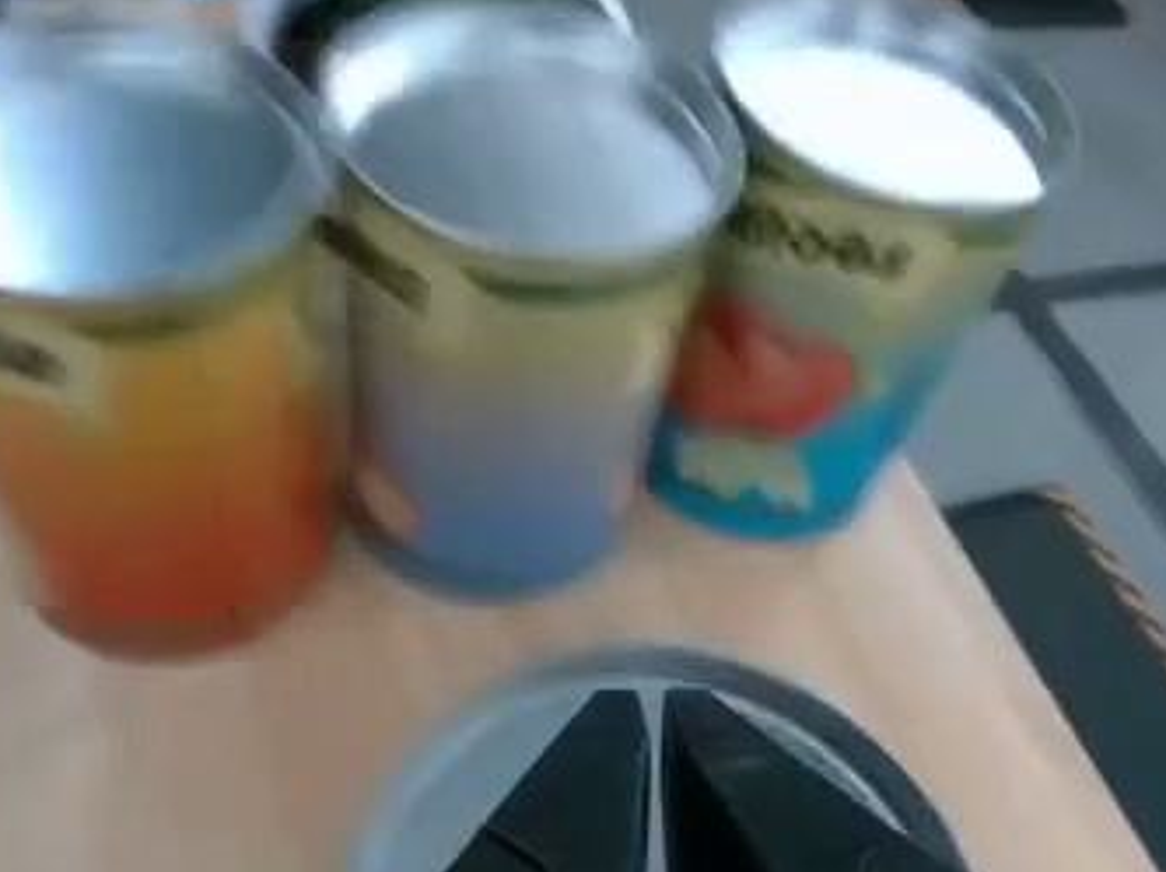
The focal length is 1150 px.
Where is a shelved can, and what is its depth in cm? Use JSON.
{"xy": [75, 166], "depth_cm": 16.5}
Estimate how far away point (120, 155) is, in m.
0.168
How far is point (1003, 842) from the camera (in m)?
0.233
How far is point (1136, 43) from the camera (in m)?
2.352
